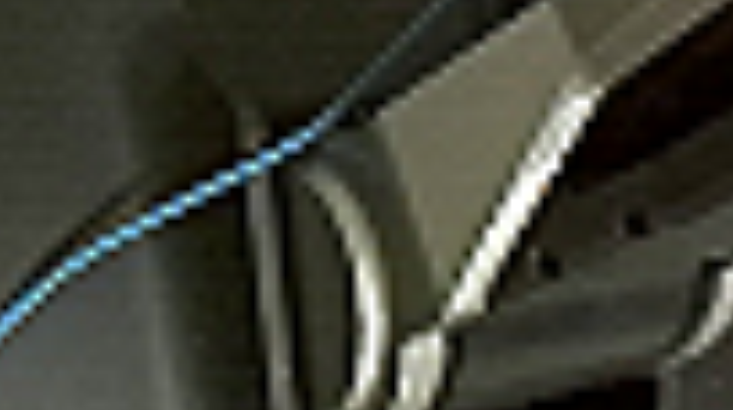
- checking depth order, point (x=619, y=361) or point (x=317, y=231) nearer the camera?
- point (x=317, y=231)
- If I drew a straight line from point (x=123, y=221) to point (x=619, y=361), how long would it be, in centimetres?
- about 21.0 centimetres
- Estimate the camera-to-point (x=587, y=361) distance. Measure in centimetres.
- about 41.2 centimetres
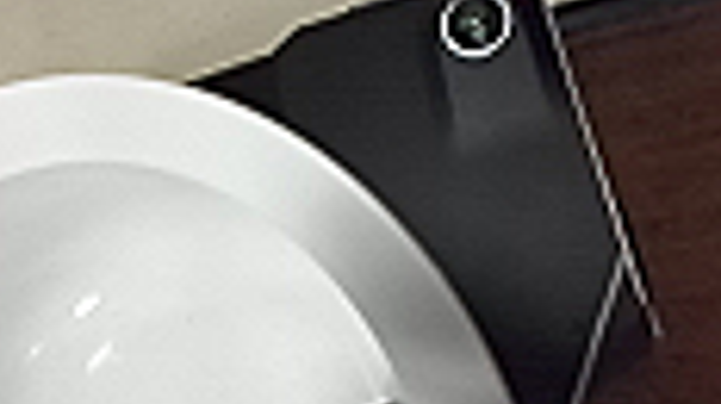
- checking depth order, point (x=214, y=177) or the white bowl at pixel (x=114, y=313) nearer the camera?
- point (x=214, y=177)
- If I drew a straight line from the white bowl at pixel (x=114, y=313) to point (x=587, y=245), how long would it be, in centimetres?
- about 31.0 centimetres
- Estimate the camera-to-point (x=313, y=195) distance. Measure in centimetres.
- about 13.3 centimetres
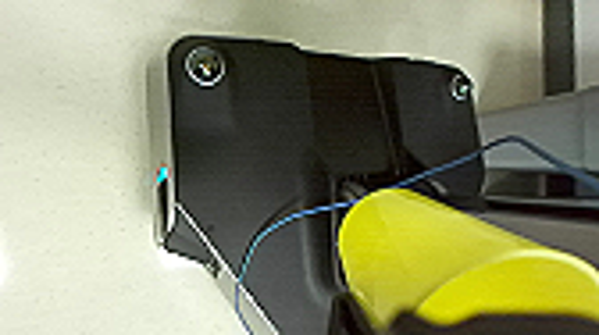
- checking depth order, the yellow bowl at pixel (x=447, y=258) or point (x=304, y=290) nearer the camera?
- the yellow bowl at pixel (x=447, y=258)
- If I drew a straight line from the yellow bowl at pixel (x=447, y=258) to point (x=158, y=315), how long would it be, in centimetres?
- about 73.0 centimetres
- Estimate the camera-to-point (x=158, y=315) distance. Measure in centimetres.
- about 71.5 centimetres
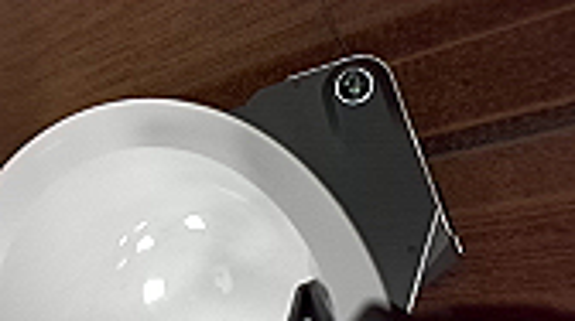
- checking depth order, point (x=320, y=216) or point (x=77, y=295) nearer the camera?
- point (x=320, y=216)
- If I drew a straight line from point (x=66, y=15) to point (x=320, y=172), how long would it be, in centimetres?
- about 113.8 centimetres
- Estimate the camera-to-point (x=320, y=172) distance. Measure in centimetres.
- about 43.1 centimetres
